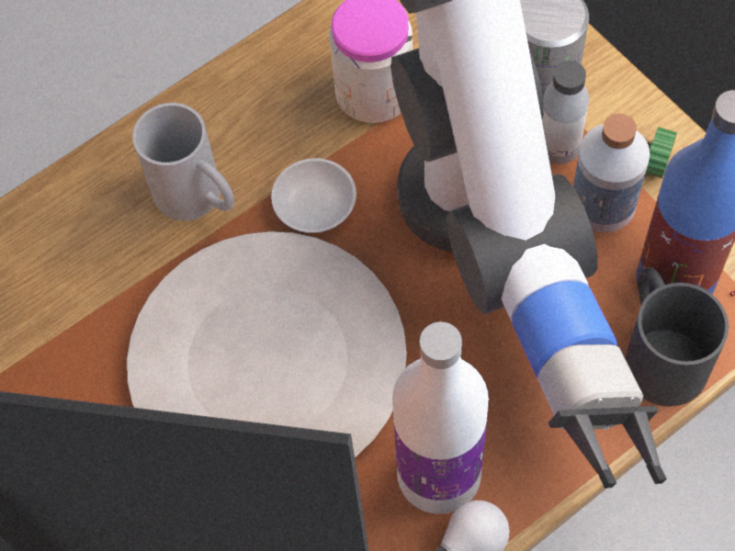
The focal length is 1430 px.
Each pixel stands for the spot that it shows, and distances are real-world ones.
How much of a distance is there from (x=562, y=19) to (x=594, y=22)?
55.0cm

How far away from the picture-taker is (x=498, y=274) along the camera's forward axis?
1.230 m

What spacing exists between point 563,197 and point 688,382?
0.199 meters

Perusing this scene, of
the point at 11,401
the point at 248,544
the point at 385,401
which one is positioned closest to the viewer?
the point at 11,401

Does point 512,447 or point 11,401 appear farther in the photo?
point 512,447

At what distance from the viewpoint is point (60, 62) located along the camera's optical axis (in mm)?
2387

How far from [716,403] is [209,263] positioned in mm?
973

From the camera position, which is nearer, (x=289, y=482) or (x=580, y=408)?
(x=289, y=482)

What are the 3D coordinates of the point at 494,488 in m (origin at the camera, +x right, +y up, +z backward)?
(0.115, -0.192, -1.289)

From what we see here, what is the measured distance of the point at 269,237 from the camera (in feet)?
4.580

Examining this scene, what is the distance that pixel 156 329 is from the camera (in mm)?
1359

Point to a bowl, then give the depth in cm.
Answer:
[313,195], 142.6 cm

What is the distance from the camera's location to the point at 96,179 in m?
1.450

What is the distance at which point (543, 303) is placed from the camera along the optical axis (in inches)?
47.33

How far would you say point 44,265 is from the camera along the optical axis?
1409 mm

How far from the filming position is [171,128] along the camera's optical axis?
4.564 ft

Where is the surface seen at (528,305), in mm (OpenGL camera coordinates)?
(137, -25, -1210)

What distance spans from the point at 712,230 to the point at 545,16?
0.986 ft
